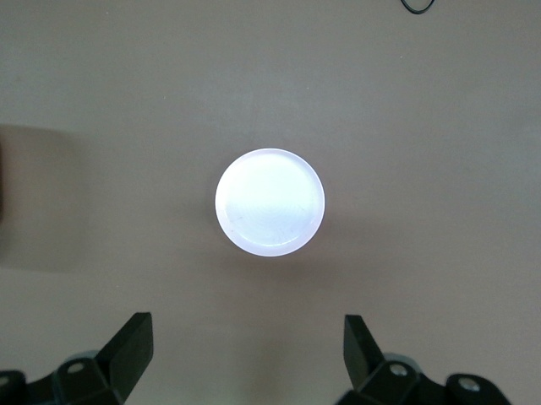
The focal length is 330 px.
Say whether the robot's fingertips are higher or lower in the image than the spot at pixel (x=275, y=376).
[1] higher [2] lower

1

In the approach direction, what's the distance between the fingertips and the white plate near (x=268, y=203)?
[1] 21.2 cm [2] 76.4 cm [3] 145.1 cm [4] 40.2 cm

4

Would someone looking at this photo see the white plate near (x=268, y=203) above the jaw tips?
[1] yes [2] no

1

